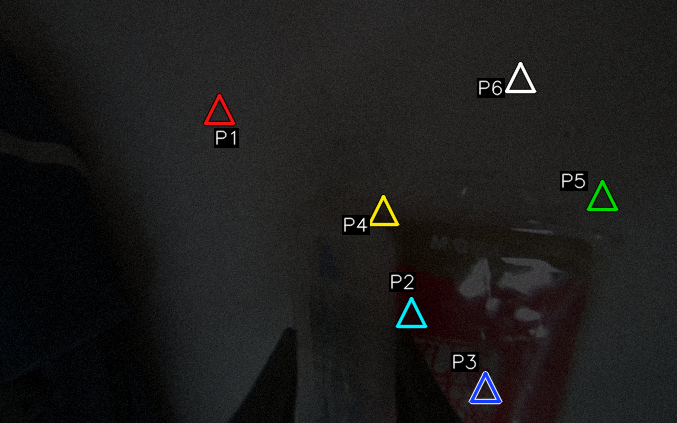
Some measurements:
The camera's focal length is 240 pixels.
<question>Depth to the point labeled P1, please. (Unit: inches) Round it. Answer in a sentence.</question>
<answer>The point labeled P1 is at a depth of 4 inches.</answer>
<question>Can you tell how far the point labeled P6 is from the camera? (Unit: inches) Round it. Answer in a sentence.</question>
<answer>Judging by eye, the point labeled P6 is 3 inches from the camera.</answer>
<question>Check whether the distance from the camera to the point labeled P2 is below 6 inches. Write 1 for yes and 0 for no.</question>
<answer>1</answer>
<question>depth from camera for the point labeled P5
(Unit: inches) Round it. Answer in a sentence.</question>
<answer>The camera is separated from the point labeled P5 by 3 inches.</answer>
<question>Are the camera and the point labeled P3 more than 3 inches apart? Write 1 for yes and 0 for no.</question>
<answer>1</answer>
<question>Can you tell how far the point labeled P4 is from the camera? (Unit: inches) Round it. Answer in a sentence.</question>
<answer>The estimated depth of the point labeled P4 from the camera is 4 inches.</answer>
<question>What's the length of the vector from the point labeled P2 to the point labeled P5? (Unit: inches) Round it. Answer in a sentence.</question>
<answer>A straight line from the point labeled P2 to the point labeled P5 would be 3 inches long.</answer>
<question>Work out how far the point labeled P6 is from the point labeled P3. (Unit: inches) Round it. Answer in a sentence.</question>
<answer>The segment joining the point labeled P6 and the point labeled P3 has a length of 5 inches.</answer>
